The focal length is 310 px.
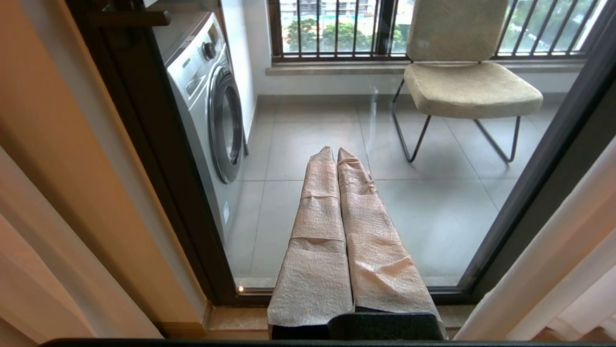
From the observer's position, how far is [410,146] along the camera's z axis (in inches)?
65.69

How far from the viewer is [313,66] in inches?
73.23

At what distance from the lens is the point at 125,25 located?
0.49 metres

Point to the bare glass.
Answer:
(432, 207)

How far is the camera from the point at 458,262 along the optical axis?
1.22 meters
